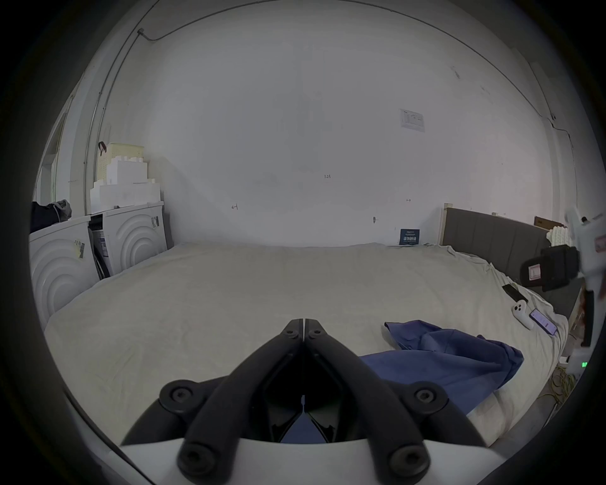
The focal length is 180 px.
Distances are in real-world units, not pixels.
The Euclidean distance from the spot at pixel (392, 191) to the spot at pixel (450, 170) measures 62.6 cm.
Checking the spot at pixel (392, 191) against the spot at pixel (333, 369), the one with less depth is the spot at pixel (333, 369).
Seen from the camera, the spot at pixel (269, 162) lies at a depth of 110.9 cm.
Along the camera's viewing axis, the spot at pixel (190, 105) is 97.1 cm out.
Looking through the camera, the spot at pixel (228, 218) is about 120.7 cm away.
The spot at pixel (450, 170) has a depth from the camera of 105.5 cm.
Along the camera's viewing axis, the spot at pixel (227, 150) is 108.6 cm out.
The distance separating the spot at pixel (269, 162) and the spot at pixel (227, 150) is roughly 33.7 cm.
